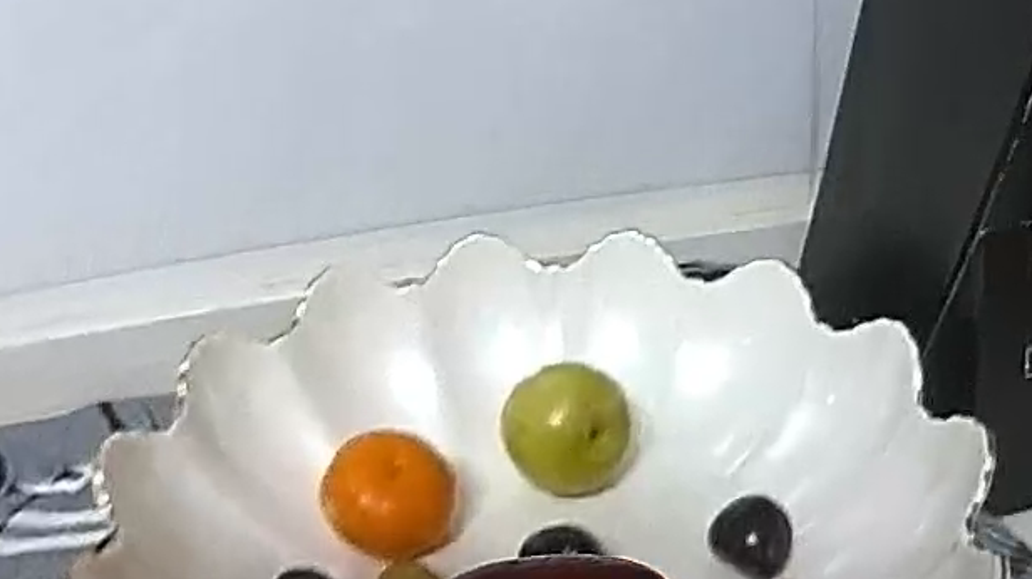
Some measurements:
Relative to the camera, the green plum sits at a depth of 0.368 m.
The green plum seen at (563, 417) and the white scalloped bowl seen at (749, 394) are 0.076 m apart.
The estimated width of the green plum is 0.047 m.
